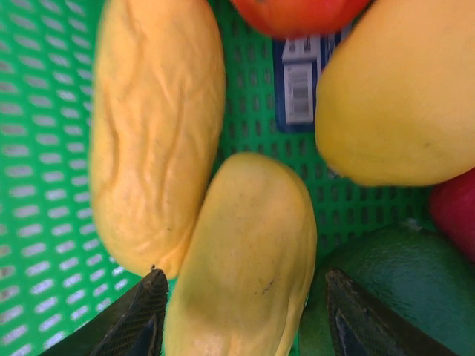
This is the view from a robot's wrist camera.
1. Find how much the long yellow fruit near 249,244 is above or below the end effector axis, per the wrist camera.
Aligning the fingers with the long yellow fruit near 249,244, as seen in the wrist camera, takes a vertical move of 12 millimetres up.
